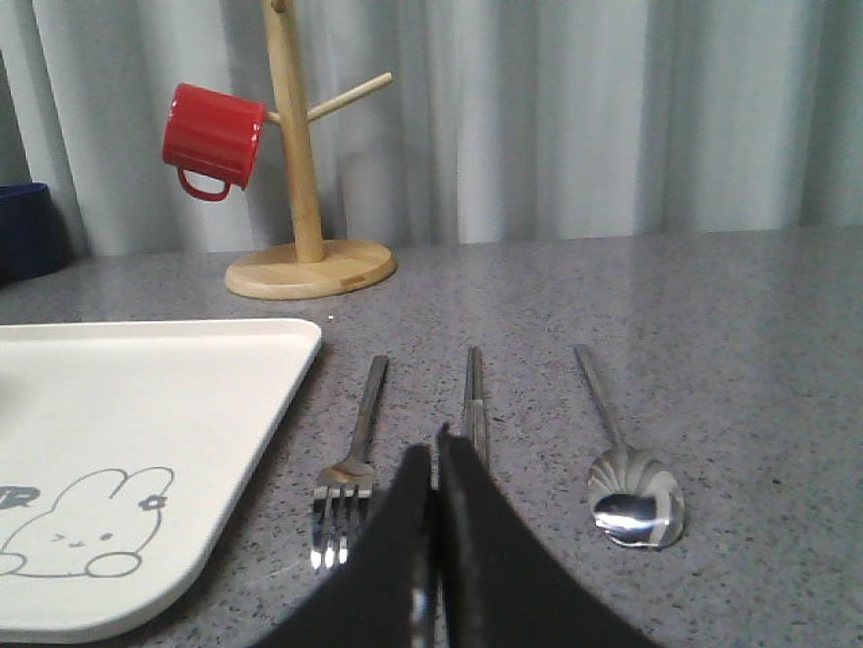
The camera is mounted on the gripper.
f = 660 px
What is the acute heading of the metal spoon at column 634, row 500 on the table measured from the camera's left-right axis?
80°
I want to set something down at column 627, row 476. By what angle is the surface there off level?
13°
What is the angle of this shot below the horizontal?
22°
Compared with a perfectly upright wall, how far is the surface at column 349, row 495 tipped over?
76°
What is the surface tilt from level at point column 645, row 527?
29°
